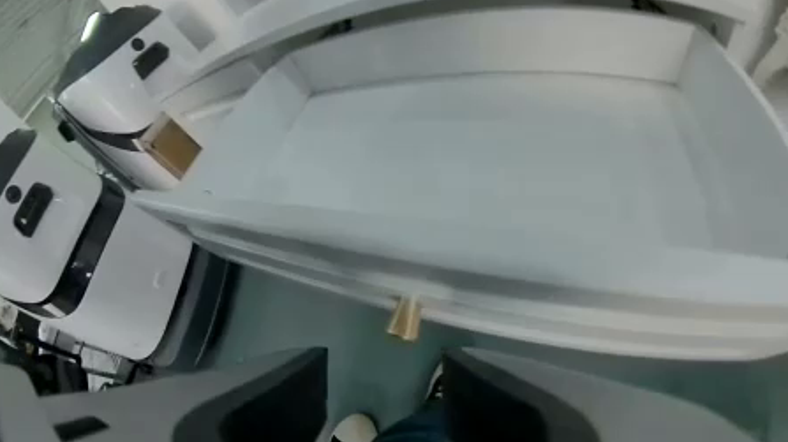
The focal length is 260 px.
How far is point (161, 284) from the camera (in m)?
0.85
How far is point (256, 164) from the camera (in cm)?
35.8
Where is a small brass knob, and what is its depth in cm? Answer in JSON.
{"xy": [404, 316], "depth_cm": 15.2}
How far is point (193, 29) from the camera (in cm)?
91.3
